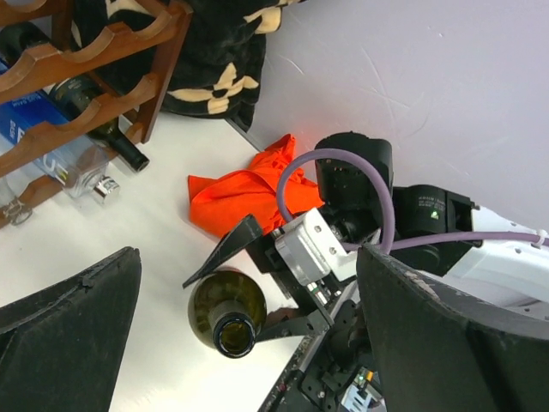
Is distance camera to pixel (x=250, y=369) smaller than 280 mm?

No

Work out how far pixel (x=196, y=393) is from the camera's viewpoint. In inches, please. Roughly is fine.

19 in

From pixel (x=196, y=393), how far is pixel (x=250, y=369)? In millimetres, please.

88 mm

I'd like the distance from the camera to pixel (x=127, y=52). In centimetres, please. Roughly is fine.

43 cm

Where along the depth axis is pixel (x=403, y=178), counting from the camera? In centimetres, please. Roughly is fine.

75 cm

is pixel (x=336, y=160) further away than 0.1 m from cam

Yes

